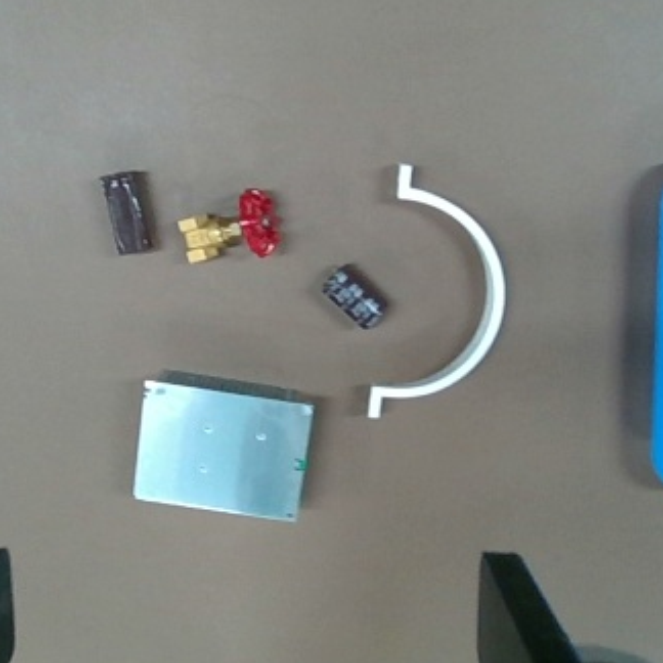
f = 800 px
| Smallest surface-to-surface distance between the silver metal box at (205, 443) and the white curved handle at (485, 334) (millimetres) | 44 |
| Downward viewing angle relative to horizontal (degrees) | 78 |
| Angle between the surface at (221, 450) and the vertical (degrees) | 90 |
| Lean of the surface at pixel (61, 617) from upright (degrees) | 90 |
